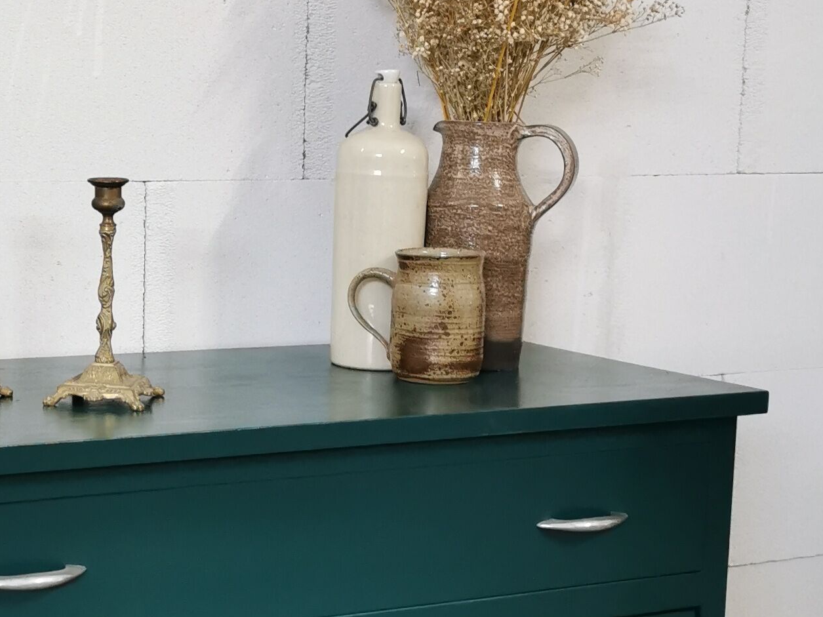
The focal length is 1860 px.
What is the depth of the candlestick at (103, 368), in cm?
164.8
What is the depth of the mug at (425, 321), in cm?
183.6
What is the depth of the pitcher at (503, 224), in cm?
190.0
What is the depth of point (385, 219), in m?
1.84
